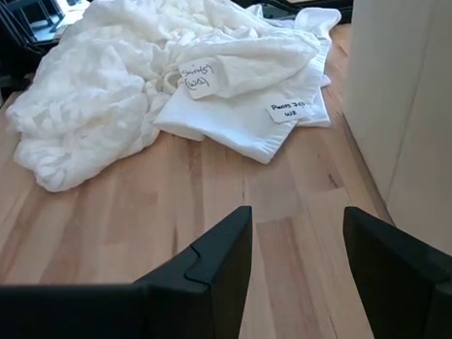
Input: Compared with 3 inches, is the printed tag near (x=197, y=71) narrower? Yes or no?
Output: yes
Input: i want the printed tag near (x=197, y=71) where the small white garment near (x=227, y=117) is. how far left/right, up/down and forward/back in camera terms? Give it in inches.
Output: right: 1, then down: 2, then back: 1
